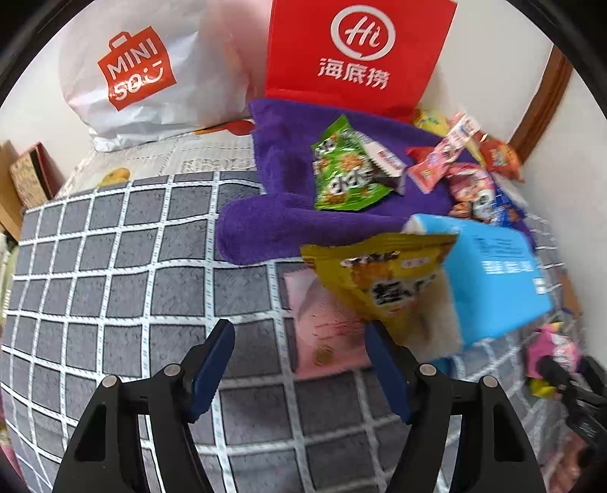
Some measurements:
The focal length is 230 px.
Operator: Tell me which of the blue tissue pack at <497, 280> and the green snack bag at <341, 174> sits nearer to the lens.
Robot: The blue tissue pack.
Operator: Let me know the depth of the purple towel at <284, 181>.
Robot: Approx. 153 millimetres.
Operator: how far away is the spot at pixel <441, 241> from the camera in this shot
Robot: Approx. 83 millimetres.
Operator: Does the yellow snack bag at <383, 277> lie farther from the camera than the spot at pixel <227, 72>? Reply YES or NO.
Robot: NO.
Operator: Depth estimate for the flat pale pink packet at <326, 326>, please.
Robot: Approx. 120 millimetres.
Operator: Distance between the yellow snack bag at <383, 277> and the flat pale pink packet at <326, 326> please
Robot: Approx. 41 millimetres.
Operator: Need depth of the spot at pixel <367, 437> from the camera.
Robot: Approx. 103 millimetres.
